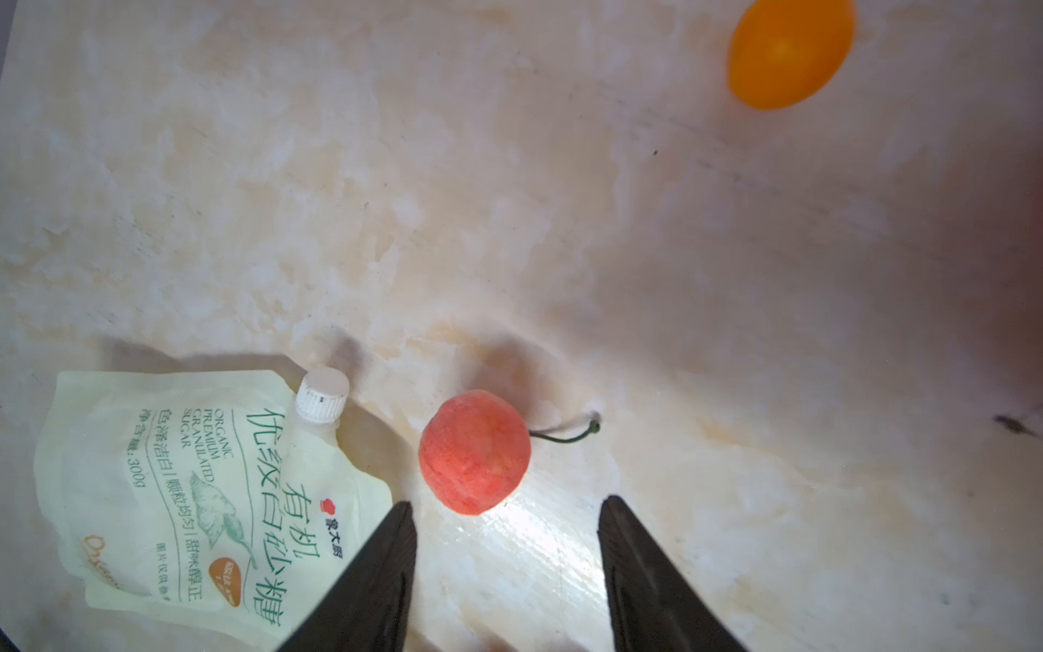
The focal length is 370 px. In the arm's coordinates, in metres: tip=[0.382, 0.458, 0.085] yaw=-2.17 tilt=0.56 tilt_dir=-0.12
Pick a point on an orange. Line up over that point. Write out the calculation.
Orange: pixel (791, 39)
Going straight down, the gripper lands at: (535, 459)
Error right in the picture ≈ 0.080 m
Error up in the picture ≈ 0.126 m
Picture right, in the arm's axes = (cos(yaw), sin(yaw)) = (cos(-2.17), sin(-2.17)) = (-0.564, -0.826)
Picture up, in the arm's axes = (-sin(yaw), cos(yaw)) = (0.826, -0.564)
Move = error right × picture right + error up × picture up = 0.080 × (-0.564, -0.826) + 0.126 × (0.826, -0.564) = (0.059, -0.137) m
New position = tip + move = (0.382, 0.458) + (0.059, -0.137) = (0.441, 0.321) m
Distance to move = √(0.059² + (-0.137)²) = 0.149 m
Lined up before the move (within 0.02 m)? 0.149 ≥ 0.02, so no
